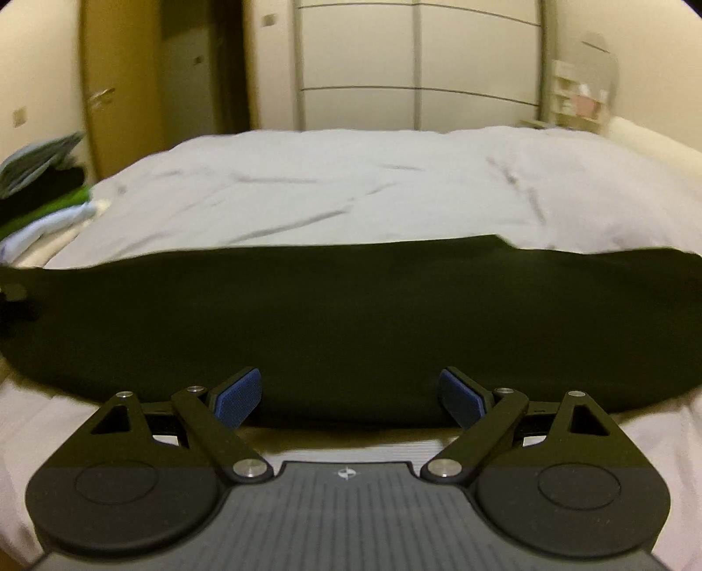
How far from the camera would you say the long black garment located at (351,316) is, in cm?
22.0 cm
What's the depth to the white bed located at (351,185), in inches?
23.8 in
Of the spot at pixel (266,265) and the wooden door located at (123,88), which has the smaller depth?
The spot at pixel (266,265)
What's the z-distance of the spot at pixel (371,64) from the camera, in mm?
1783 mm
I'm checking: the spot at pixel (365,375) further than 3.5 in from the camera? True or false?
True
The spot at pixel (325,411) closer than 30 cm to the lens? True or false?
True
